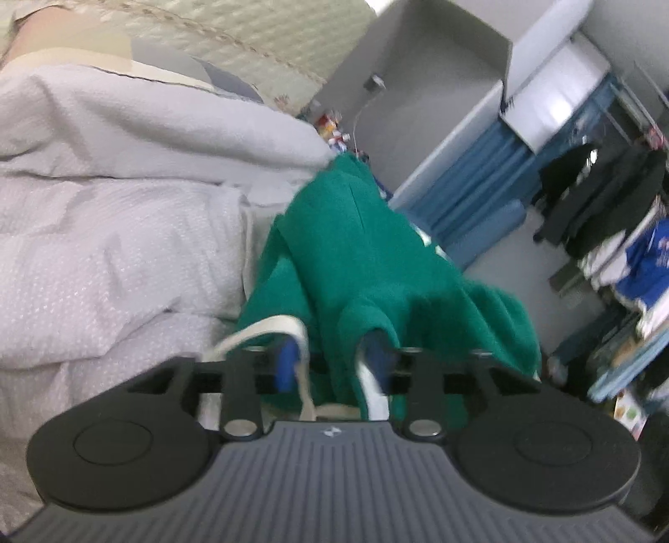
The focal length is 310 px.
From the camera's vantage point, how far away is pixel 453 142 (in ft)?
4.893

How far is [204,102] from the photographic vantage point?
0.414 metres

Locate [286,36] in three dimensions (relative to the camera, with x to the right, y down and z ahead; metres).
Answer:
(-0.150, -0.692, 0.768)

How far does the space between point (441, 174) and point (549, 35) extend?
1.324 metres

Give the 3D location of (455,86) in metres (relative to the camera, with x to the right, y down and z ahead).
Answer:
(0.600, -0.883, 1.303)

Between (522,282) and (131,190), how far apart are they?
2456 mm

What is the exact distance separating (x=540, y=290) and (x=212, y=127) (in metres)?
2.432

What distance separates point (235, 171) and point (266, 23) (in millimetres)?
545

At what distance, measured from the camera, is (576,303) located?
1485mm

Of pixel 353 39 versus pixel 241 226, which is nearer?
pixel 241 226

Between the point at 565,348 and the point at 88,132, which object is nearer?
the point at 88,132

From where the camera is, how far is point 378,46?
1180 millimetres

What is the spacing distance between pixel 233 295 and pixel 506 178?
2.218m

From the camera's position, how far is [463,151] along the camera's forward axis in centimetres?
198.7

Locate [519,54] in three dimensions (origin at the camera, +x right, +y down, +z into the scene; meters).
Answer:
(0.786, -0.893, 0.945)

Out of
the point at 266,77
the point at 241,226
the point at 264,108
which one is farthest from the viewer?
the point at 266,77

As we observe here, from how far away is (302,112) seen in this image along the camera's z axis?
124.7cm

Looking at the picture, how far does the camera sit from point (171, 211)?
340mm

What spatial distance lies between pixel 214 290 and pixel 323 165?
0.510m

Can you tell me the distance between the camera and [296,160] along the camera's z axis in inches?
25.17

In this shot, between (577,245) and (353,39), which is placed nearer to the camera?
(353,39)

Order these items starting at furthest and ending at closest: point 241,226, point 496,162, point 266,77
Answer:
point 496,162
point 266,77
point 241,226

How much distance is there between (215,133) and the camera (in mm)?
426
